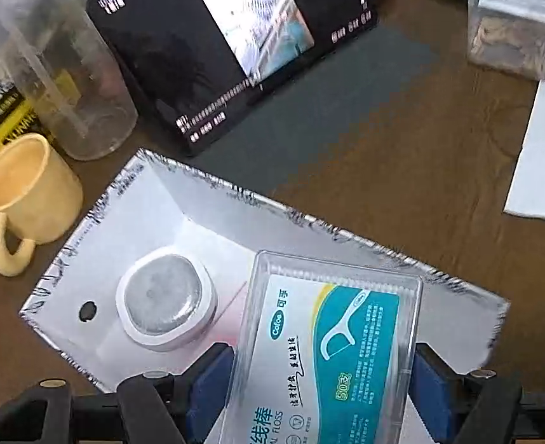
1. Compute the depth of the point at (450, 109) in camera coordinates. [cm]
~43.2 cm
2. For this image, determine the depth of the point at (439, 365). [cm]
~11.8 cm
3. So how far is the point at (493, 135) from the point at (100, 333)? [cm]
~39.0 cm
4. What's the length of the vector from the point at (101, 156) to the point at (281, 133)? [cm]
~20.4 cm
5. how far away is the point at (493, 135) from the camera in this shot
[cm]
~40.5 cm
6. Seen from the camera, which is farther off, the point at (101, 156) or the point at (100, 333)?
The point at (101, 156)
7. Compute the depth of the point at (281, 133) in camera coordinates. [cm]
~45.7 cm
